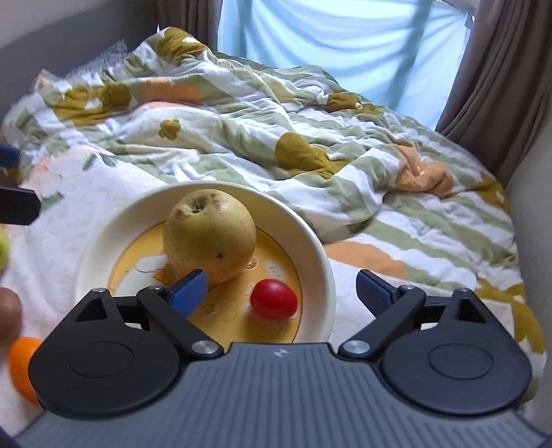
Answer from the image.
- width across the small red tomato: 3.3 centimetres
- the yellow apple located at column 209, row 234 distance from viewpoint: 16.2 centimetres
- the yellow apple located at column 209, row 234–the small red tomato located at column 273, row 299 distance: 6.2 centimetres
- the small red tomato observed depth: 17.1 centimetres
